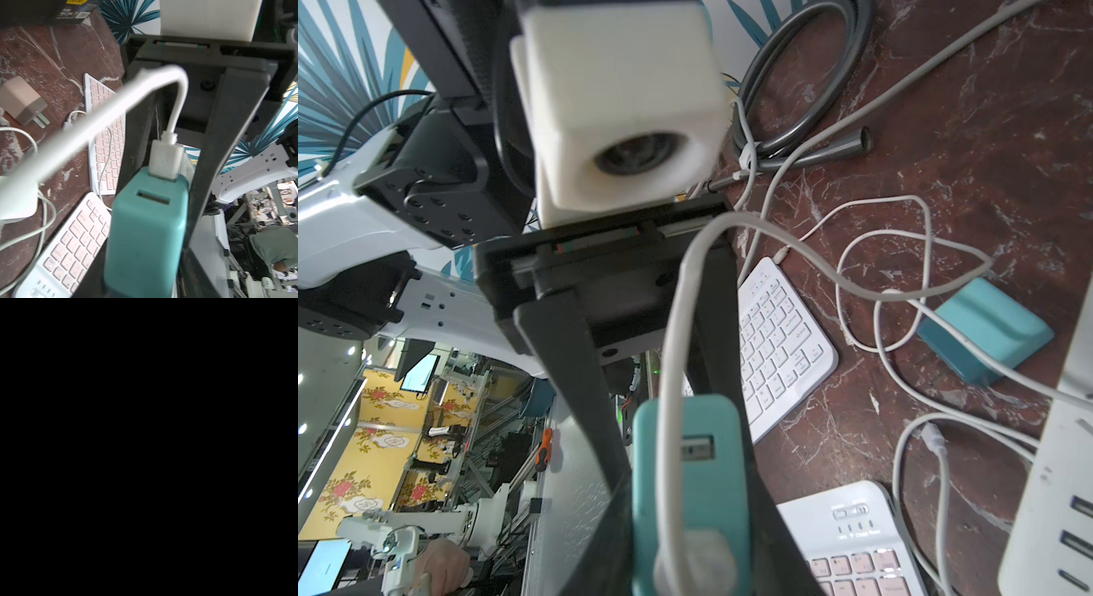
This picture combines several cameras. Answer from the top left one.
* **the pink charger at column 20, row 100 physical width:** 4 cm
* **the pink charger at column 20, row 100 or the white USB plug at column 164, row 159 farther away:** the pink charger
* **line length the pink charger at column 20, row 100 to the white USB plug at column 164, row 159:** 21 cm
